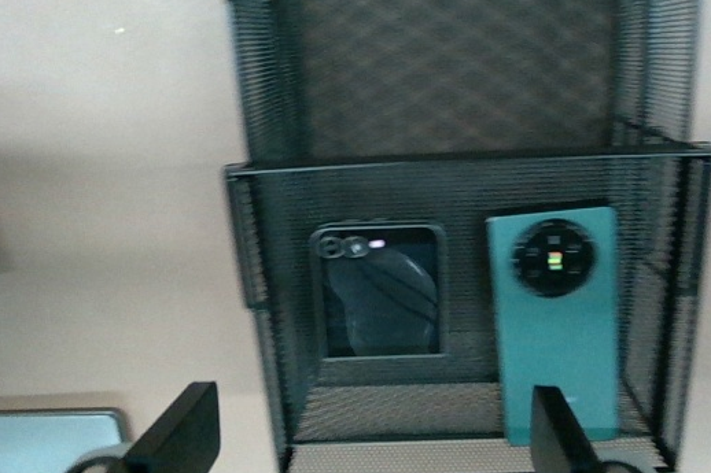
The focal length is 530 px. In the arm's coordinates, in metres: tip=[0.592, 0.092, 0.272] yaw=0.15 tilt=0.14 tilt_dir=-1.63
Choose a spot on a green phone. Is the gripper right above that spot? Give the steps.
Green phone: at (555, 326)
Going straight down, the gripper lands at: (400, 250)
Offset right in the picture ≈ 0.086 m
Offset up in the picture ≈ -0.045 m
Picture right, in the arm's axes = (cos(yaw), sin(yaw)) = (cos(0.15), sin(0.15)) = (0.989, 0.149)
Picture up, in the arm's axes = (-sin(yaw), cos(yaw)) = (-0.149, 0.989)
Move = offset right · picture right + offset up · picture up = 0.086 · (0.989, 0.149) + (-0.045) · (-0.149, 0.989) = (0.092, -0.032) m
Goal = tip + move = (0.592, 0.092) + (0.092, -0.032) = (0.684, 0.060) m
Length of the move = √(0.092² + (-0.032)²) = 0.097 m
Lined up (within 0.02 m)? 0.097 ≥ 0.02, so no
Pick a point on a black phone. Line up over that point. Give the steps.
Black phone: at (379, 292)
Going straight down, the gripper lands at: (400, 250)
Offset right in the picture ≈ -0.013 m
Offset up in the picture ≈ -0.025 m
Picture right, in the arm's axes = (cos(yaw), sin(yaw)) = (cos(0.15), sin(0.15)) = (0.989, 0.149)
Picture up, in the arm's axes = (-sin(yaw), cos(yaw)) = (-0.149, 0.989)
Move = offset right · picture right + offset up · picture up = -0.013 · (0.989, 0.149) + (-0.025) · (-0.149, 0.989) = (-0.009, -0.027) m
Goal = tip + move = (0.592, 0.092) + (-0.009, -0.027) = (0.583, 0.065) m
Length of the move = √((-0.009)² + (-0.027)²) = 0.028 m
Lined up before moving (within 0.02 m)? 0.028 ≥ 0.02, so no
